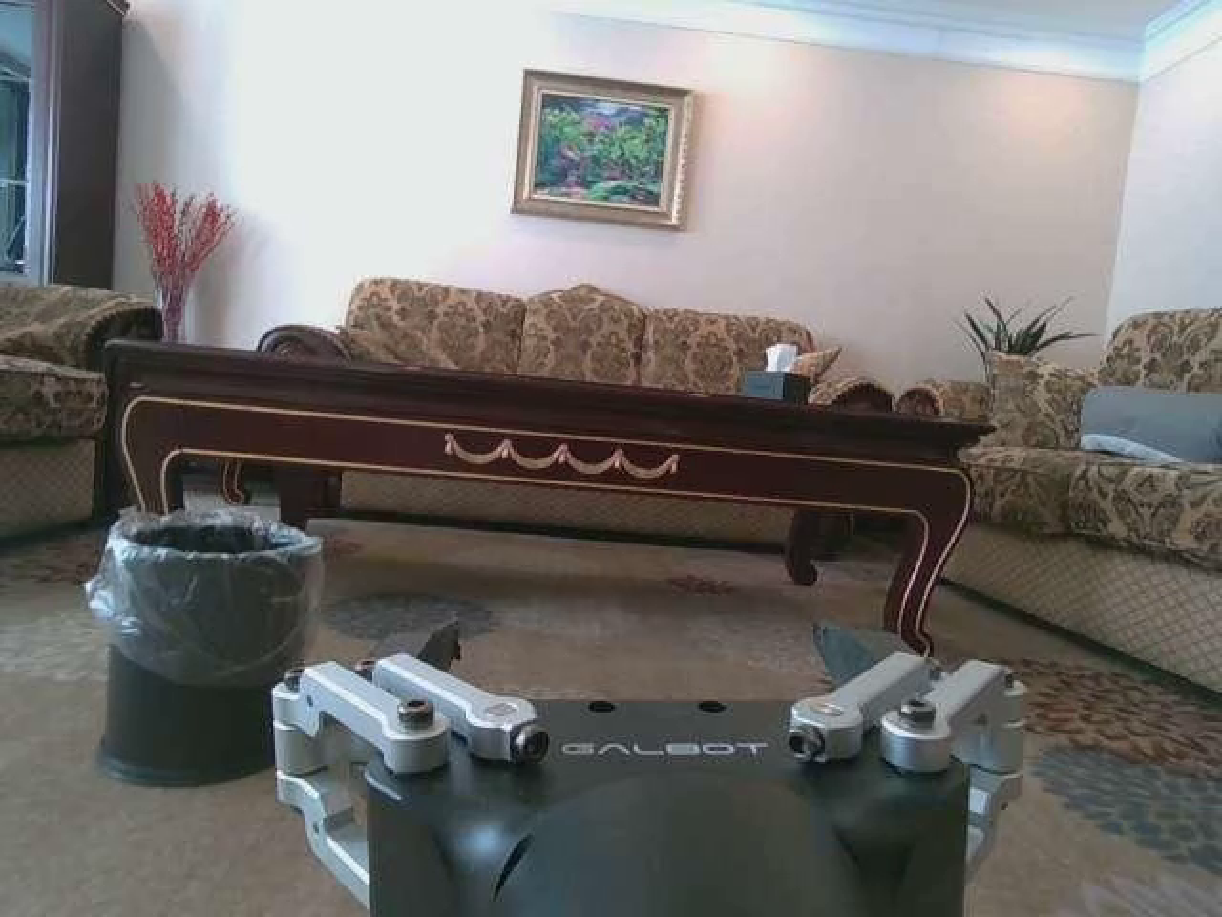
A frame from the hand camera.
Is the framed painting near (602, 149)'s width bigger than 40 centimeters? Yes.
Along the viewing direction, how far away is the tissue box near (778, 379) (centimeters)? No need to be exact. 179 centimeters.
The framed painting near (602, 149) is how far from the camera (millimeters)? 3484 millimeters.
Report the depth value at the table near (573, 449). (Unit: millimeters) 1453 millimeters.
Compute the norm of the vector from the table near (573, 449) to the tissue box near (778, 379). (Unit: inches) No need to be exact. 24 inches.
